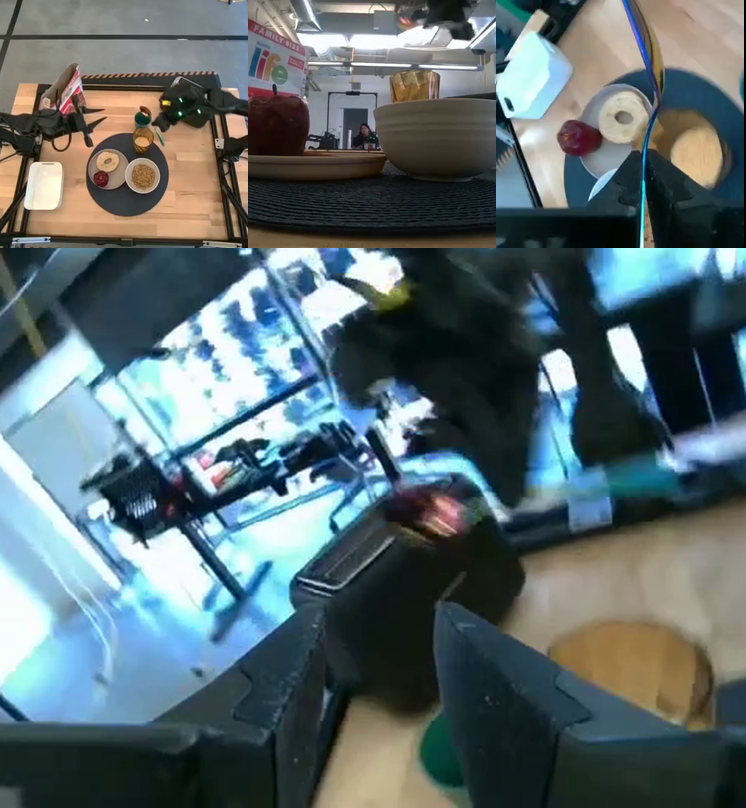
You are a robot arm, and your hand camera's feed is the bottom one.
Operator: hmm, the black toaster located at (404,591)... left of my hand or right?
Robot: right
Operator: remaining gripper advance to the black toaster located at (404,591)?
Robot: 14.2 in
